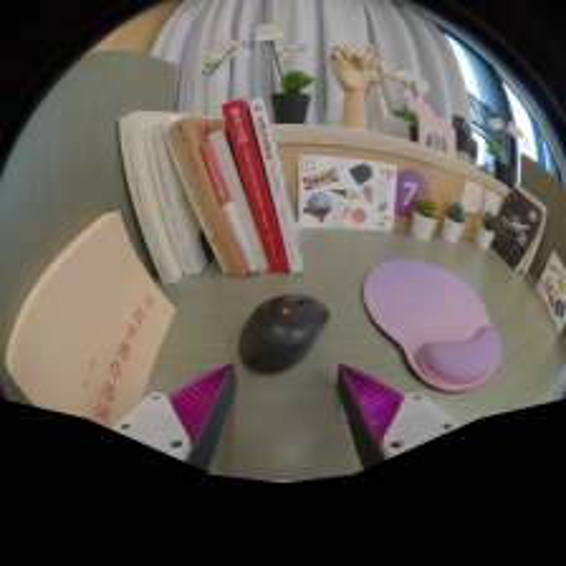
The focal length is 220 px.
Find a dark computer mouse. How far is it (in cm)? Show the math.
Pixel: (281, 329)
Endpoints: (254, 315), (308, 349)
Apparent size = sqrt((308 - 254)^2 + (349 - 315)^2) = 64 px
Actual size ≈ 6.1 cm
Depth = focal length * actual size / apparent size = 220 * 6.1 / 64 = 21.0 cm
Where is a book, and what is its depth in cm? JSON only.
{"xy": [236, 114], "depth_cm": 19.1}
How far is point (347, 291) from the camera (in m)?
0.296
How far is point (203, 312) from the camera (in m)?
0.270
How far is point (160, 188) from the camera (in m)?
0.242
